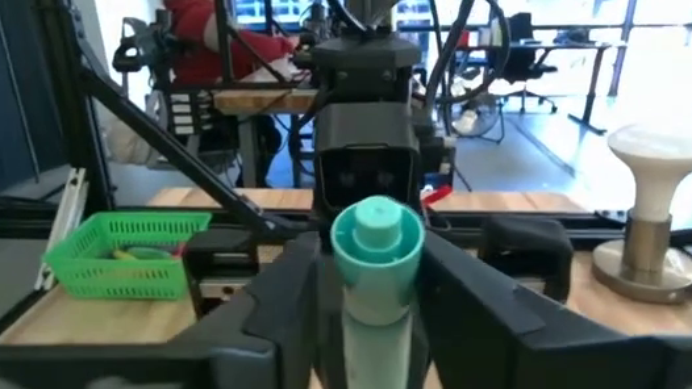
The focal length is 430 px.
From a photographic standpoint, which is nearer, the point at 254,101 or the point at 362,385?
the point at 362,385

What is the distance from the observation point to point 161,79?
1.624m

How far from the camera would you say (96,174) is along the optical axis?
0.537m

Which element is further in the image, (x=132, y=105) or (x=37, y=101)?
(x=37, y=101)

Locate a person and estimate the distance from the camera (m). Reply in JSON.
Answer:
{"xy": [183, 13], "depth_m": 1.667}

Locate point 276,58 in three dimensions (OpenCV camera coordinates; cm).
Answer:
(-29.0, -57.0, 176.7)

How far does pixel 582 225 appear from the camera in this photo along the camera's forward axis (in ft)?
1.898

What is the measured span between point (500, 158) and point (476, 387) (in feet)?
10.494

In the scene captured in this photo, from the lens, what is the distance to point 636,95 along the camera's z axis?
4.168 metres

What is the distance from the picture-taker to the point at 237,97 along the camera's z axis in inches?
60.18

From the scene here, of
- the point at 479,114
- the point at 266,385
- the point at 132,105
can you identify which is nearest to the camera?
the point at 266,385

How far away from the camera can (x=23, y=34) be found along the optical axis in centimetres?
260.1

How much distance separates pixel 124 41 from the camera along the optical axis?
147.7 cm

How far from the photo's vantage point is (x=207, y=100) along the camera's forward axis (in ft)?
5.313

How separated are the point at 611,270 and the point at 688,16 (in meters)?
4.712

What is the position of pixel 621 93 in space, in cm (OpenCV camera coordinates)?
(268.4, -98.5, 420.1)

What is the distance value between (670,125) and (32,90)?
3.364 metres

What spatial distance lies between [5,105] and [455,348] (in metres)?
3.363
